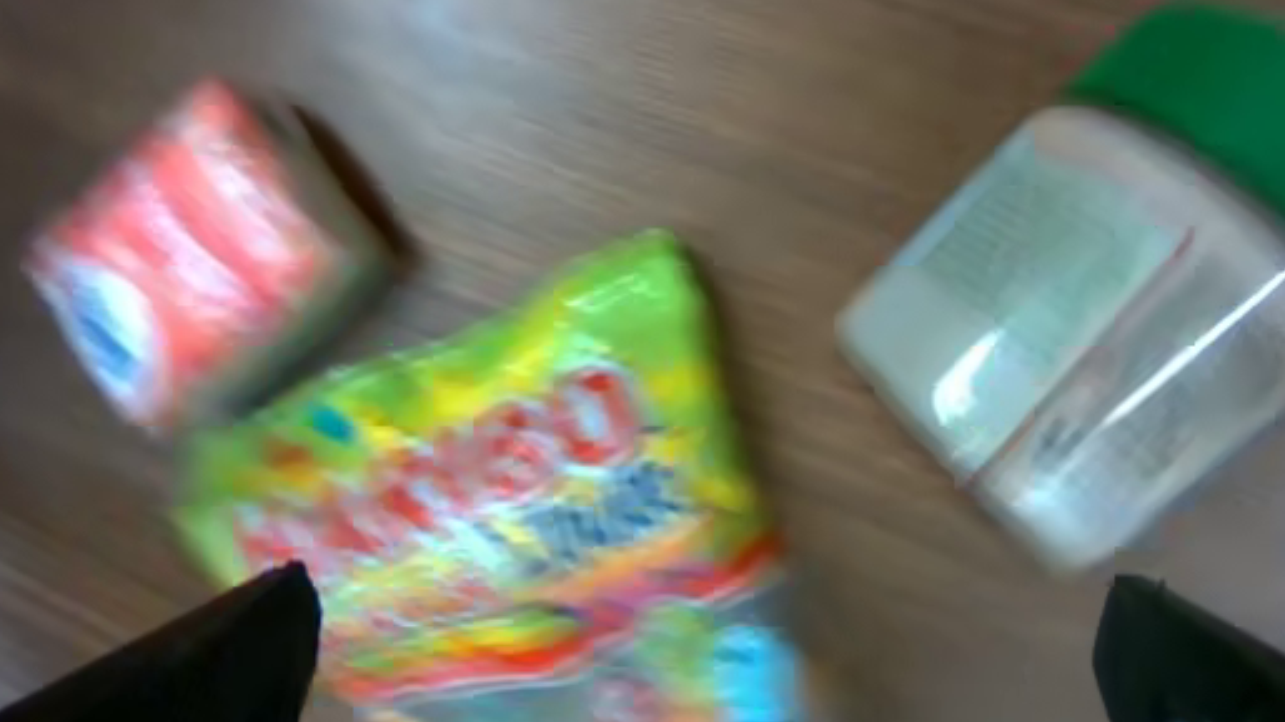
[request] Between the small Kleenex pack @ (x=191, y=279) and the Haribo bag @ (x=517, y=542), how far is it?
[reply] 9.9cm
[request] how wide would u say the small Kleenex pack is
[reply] 7.7cm
